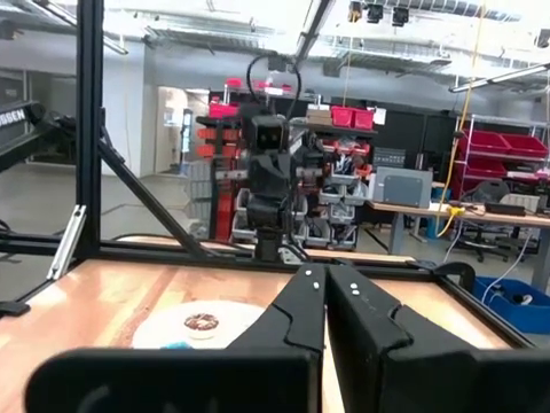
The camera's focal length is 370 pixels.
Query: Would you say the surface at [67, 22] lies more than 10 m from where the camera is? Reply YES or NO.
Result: NO
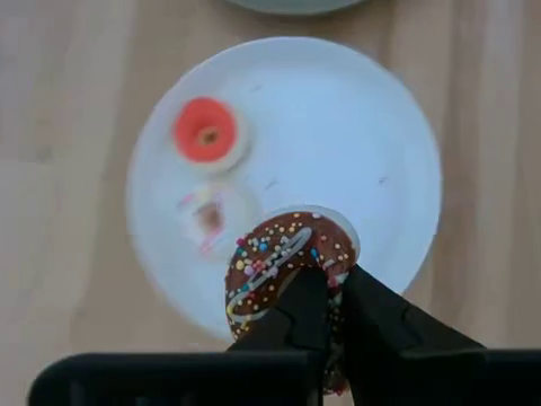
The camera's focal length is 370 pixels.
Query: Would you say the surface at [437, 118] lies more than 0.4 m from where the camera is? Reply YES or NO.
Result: NO
